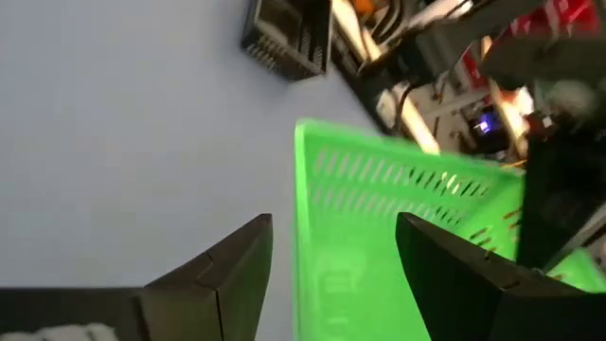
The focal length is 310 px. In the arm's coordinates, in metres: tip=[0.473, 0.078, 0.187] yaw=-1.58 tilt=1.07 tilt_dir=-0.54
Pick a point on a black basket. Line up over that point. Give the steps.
Black basket: pixel (285, 25)
Spot straight below the gripper: (148, 286)
Error right in the image ~ 0.088 m
Error up in the image ~ 0.353 m
Image right, in the arm's axes = (cos(yaw), sin(yaw)) = (cos(-1.58), sin(-1.58)) = (-0.009, -1.000)
Image up, in the arm's axes = (-sin(yaw), cos(yaw)) = (1.000, -0.009)
Move = error right * image right + error up * image up = 0.088 * (-0.009, -1.000) + 0.353 * (1.000, -0.009) = (0.352, -0.091) m
Goal = tip + move = (0.473, 0.078) + (0.352, -0.091) = (0.825, -0.013) m
Distance to move = sqrt(0.352**2 + (-0.091)**2) = 0.364 m
Lined up already (within 0.02 m)? 0.364 >= 0.02, so no
